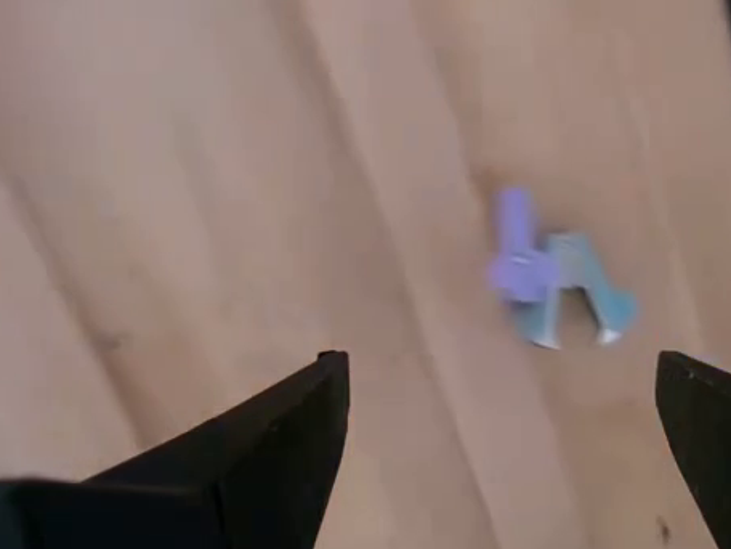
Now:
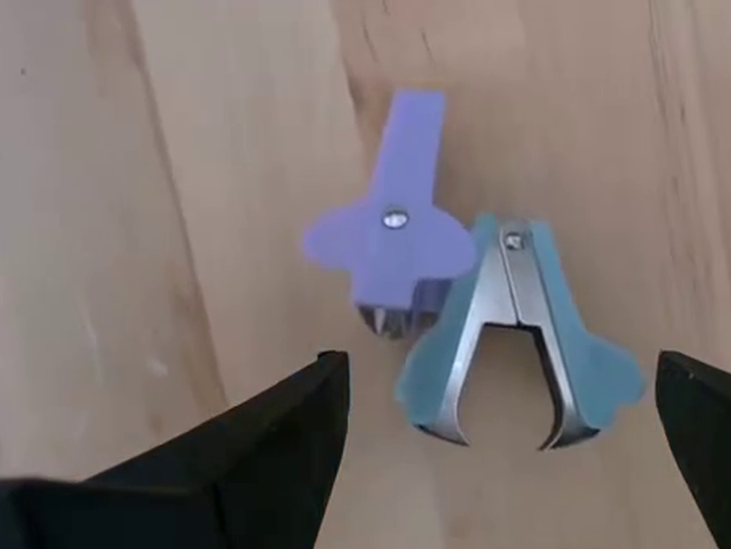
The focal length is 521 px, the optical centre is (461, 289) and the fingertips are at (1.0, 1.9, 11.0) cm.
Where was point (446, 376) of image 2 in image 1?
[545, 318]
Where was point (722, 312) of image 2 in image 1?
[675, 263]
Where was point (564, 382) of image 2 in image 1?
[600, 311]
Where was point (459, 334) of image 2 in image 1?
[548, 297]
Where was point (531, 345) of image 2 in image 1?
[573, 294]
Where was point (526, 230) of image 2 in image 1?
[572, 239]
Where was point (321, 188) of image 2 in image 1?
[463, 232]
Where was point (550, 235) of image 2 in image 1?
[584, 238]
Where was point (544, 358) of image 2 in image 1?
[586, 300]
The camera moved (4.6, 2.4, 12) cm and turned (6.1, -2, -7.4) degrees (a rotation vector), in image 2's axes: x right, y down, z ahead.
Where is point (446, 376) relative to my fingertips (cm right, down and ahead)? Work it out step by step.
In image 1: (545, 318)
Lens distortion: small
Without the rotation = (545, 318) rotated by (-6.1, 2, 7.4) degrees = (557, 386)
Parallax in x = 557 − 446 = 111 px
Pixels from centre = 557 − 461 = 96 px
Depth = (focal length × move right − pixels from centre × move ahead) ÷ parallax = (521 × 4.6 − 96 × 12) ÷ 111 = (2396.6 − 1152) ÷ 111 = 1244.6 ÷ 111 = 11.2 cm
Right of the camera = (x − centre x) × depth ÷ focal length = (446 − 461) × 11.2 ÷ 521 = -0.3 cm
Down from the camera = (y − centre y) × depth ÷ focal length = (376 − 289) × 11.2 ÷ 521 = 1.9 cm
From the fingertips = (right, down, depth) − fingertips = (-0.3, 1.9, 11.2) − (1.0, 1.9, 11.0) = (-1.3, 0.0, 0.2) cm
Between the fingers? yes
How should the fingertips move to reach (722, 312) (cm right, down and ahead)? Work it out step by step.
In image 1: (675, 263)
Lens distortion: small
Without the rotation = (675, 263) rotated by (-6.1, 2, 7.4) degrees = (695, 348)
Parallax in y = 348 − 312 = 36 px
Pixels from centre = 348 − 289 = 59 px
Depth = (focal length × move down − pixels from centre × move ahead) ÷ parallax = (521 × 2.4 − 59 × 12) ÷ 36 = (1250.4 − 708) ÷ 36 = 542.4 ÷ 36 = 15.1 cm
Right of the camera = (x − centre x) × depth ÷ focal length = (722 − 461) × 15.1 ÷ 521 = 7.6 cm
Down from the camera = (y − centre y) × depth ÷ focal length = (312 − 289) × 15.1 ÷ 521 = 0.7 cm
From the fingertips = (right, down, depth) − fingertips = (7.6, 0.7, 15.1) − (1.0, 1.9, 11.0) = (6.6, -1.2, 4.1) cm
Between the fingers? no
